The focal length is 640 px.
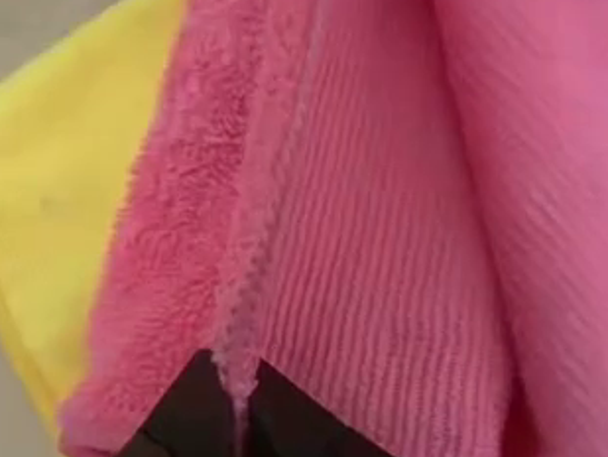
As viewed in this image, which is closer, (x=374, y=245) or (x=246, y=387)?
(x=246, y=387)

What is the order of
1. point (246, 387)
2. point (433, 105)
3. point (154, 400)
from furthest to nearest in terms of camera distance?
point (433, 105)
point (154, 400)
point (246, 387)

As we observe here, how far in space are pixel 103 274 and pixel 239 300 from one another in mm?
50

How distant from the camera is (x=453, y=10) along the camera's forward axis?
13.7 cm

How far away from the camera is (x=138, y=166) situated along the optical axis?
152 millimetres

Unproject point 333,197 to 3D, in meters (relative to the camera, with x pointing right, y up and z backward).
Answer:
(0.005, 0.006, -0.123)

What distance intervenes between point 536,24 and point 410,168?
1.35 inches

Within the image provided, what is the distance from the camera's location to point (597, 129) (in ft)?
0.421

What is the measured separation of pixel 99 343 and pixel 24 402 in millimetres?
37

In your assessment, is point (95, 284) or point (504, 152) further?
point (95, 284)

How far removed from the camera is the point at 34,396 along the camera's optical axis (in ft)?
0.476

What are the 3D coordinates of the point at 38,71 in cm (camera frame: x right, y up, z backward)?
(-7.7, 4.6, -17.7)

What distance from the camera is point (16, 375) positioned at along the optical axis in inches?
5.87

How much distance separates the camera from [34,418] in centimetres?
14.5

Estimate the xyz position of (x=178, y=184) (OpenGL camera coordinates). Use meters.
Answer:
(-0.029, 0.010, -0.146)

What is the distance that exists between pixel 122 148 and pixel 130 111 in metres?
0.012

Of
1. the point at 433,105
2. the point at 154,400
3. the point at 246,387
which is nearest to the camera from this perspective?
the point at 246,387

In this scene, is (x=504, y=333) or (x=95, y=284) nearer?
(x=504, y=333)

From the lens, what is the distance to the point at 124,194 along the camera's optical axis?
0.538 feet

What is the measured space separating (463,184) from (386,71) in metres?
0.027

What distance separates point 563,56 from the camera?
0.131 metres

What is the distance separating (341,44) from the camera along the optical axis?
136 mm

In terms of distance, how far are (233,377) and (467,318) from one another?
4.9cm
